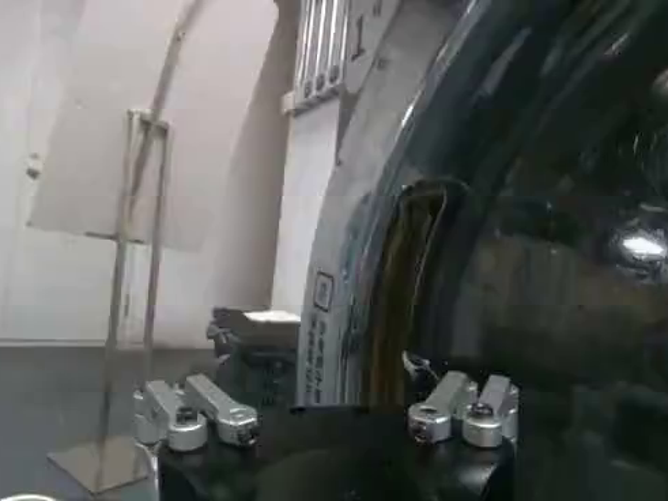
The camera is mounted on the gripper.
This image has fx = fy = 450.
What depth would a depth sensor at the camera report for pixel <259, 30>? Answer: Roughly 1.35m.
Determine the additional camera distance of pixel <25, 270> over pixel <80, 64>. Answer: Roughly 1.28m.
Camera-to-pixel <176, 206> range? Answer: Roughly 1.31m.
